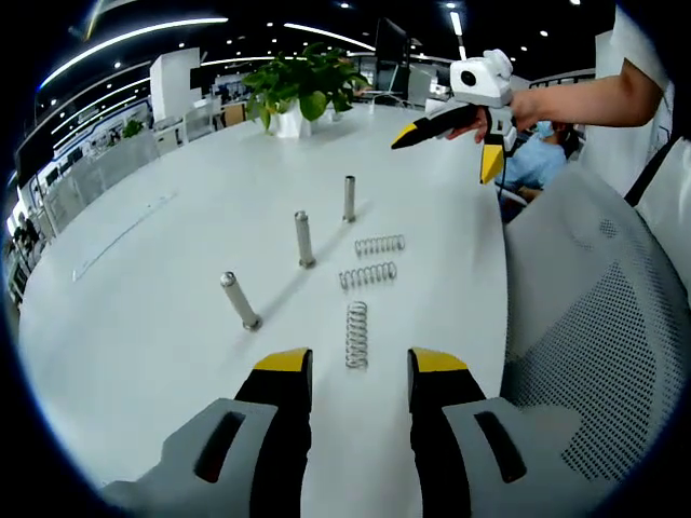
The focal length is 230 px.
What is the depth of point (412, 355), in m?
0.100
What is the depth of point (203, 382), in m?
0.127
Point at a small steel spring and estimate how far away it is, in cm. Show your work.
Position in the image: (387, 243)
Endpoints: (355, 248), (404, 241)
Size in the image = √((404 − 355)² + (248 − 241)²) = 49 px
Real size ≈ 5.5 cm
Depth = focal length × real size ÷ size in the image = 230 × 5.5 ÷ 49 = 25.8 cm
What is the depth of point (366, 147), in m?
0.543
